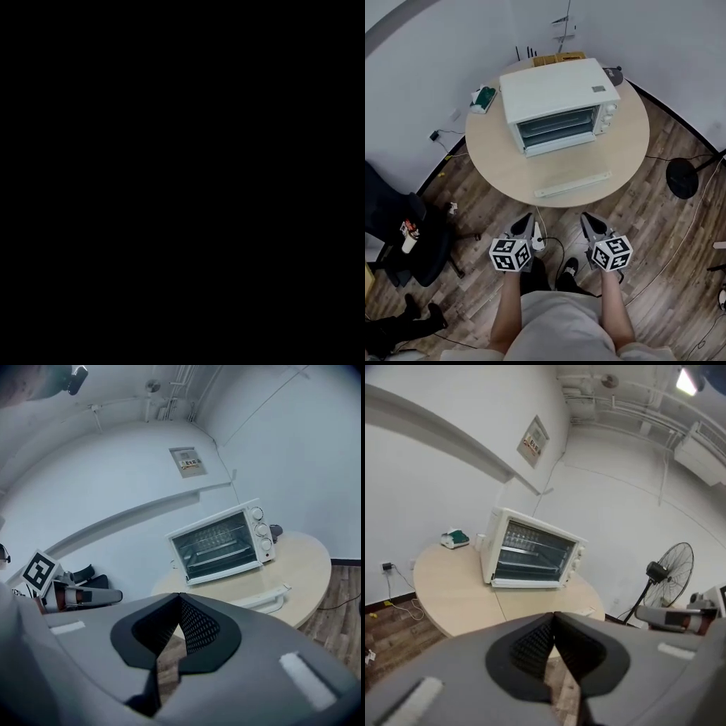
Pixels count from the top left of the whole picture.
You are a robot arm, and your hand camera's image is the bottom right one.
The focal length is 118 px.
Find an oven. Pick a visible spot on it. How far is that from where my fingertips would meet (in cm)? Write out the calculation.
Where the fingertips would meet: pixel (557, 610), depth ≈ 11.0 cm
Oven: pixel (529, 554), depth ≈ 68.1 cm
Forward = object depth − fingertip depth = 68.1 − 11.0 = 57.1 cm
Right of the fingertips ≈ -12.2 cm
Down from the fingertips ≈ -6.5 cm
Total distance = √(forward² + right² + down²) = √(57.1² + (-12.2)² + (-6.5)²) = 58.7 cm
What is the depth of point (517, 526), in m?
0.403
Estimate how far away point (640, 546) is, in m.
1.491
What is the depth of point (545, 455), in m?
1.382
